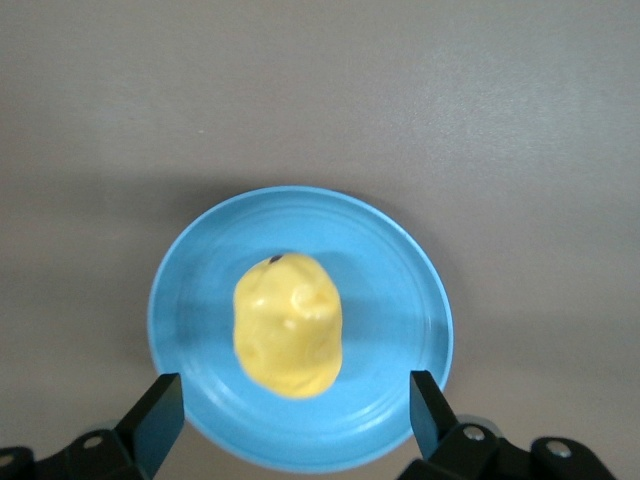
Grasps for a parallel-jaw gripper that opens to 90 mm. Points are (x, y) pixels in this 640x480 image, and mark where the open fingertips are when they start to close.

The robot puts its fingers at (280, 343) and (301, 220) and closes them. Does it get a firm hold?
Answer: No

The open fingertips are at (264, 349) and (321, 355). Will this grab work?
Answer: No

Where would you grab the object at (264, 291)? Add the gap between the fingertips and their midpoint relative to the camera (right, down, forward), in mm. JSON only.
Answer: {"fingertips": [[227, 314], [361, 319]], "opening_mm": 85, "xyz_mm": [-19, 47, 244]}

